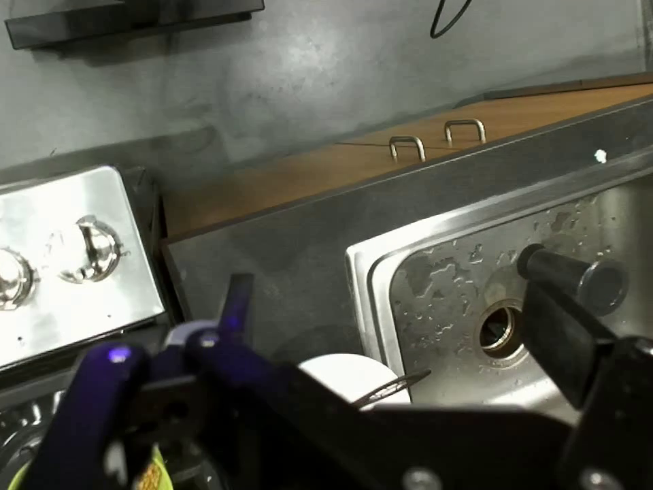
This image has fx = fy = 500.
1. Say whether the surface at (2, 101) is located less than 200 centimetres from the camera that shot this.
yes
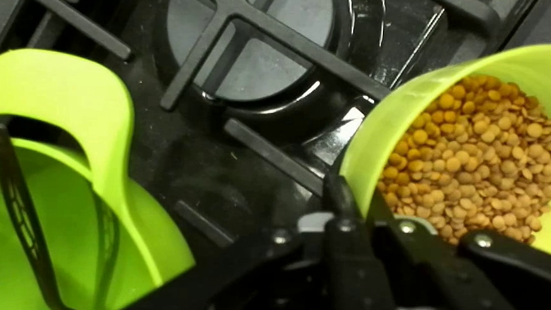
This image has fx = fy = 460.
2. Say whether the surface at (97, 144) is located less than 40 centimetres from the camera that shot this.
yes
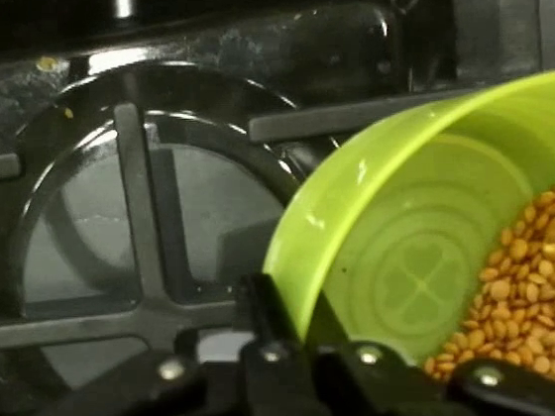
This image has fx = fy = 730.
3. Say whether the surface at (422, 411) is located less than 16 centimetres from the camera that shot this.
yes
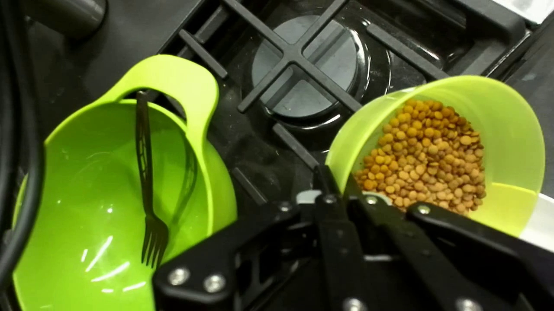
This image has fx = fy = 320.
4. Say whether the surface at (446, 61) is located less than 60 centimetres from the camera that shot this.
yes
